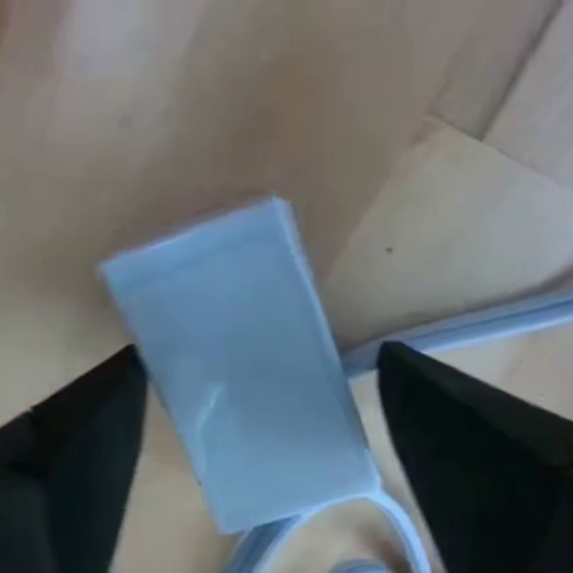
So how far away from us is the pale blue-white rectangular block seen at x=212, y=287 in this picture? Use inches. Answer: 3.4 inches
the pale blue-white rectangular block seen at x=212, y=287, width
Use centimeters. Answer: 3.2 centimeters
